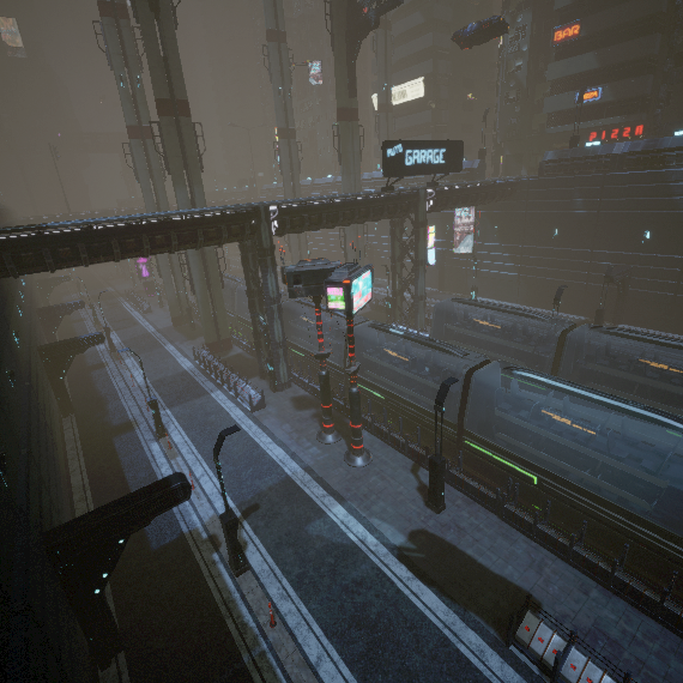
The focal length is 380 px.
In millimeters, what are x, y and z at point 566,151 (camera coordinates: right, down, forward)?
(19149, -16272, 33255)

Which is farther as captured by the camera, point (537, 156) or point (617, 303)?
point (537, 156)

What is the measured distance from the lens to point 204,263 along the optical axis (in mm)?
29869

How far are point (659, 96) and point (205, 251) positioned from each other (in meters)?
42.0

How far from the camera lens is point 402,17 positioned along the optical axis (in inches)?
2140

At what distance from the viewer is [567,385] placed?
14.6 m

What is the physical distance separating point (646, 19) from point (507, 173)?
57.8 feet

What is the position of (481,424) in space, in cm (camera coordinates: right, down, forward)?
(648, 386, 1827)

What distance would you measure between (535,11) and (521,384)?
43.3 metres

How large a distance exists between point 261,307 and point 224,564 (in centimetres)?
1612

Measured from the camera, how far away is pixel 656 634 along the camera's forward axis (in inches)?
455

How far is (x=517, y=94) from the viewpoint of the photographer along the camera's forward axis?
145 feet

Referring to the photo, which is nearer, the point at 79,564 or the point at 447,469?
the point at 79,564

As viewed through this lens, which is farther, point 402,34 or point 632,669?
point 402,34

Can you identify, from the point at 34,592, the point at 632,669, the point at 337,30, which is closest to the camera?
the point at 34,592

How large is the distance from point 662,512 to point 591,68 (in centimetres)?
4175

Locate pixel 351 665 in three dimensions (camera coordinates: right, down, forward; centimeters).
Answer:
(27, 917, 1109)

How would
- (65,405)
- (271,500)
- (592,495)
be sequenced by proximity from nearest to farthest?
(592,495) < (271,500) < (65,405)

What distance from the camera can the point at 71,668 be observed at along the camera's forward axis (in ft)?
28.0

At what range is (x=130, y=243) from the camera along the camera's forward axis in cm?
1765

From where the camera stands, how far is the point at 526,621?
1143 centimetres

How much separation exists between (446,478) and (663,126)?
130 feet

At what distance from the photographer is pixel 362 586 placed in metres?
13.2
